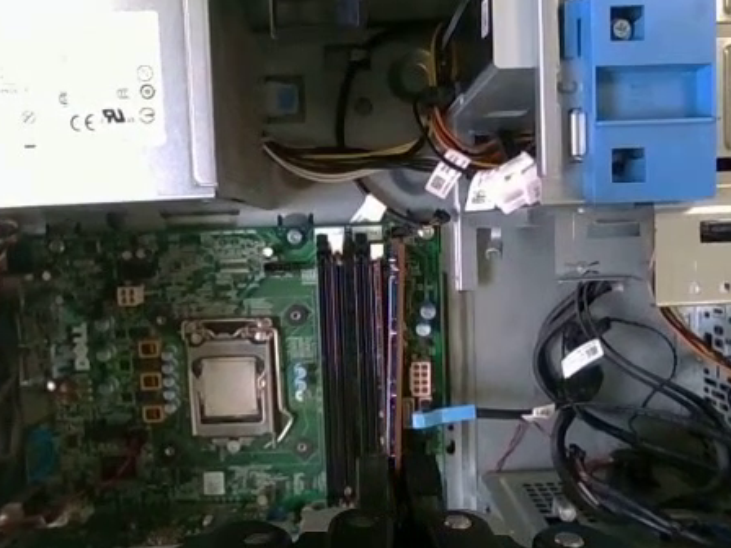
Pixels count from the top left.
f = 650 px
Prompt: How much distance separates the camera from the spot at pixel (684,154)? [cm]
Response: 20.2 centimetres

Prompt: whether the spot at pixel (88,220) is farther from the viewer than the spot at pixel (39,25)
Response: Yes

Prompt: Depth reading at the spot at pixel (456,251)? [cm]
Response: 36.5 centimetres

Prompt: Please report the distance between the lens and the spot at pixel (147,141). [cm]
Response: 20.9 centimetres

